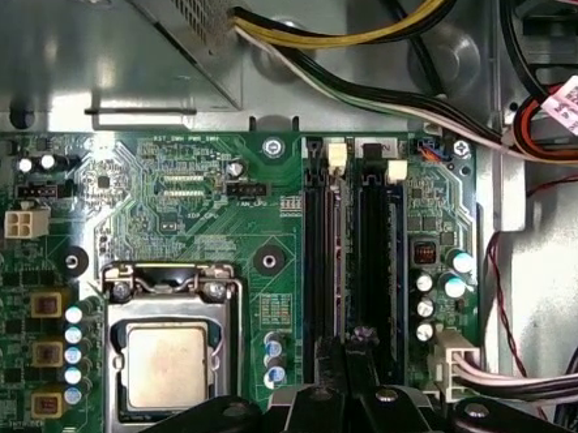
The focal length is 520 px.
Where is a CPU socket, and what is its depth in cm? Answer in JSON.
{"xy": [175, 314], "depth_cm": 19.2}
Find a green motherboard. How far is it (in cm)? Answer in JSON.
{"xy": [45, 243], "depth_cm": 19.7}
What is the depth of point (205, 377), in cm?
19.1
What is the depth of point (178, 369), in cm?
19.1
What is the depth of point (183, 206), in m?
0.199
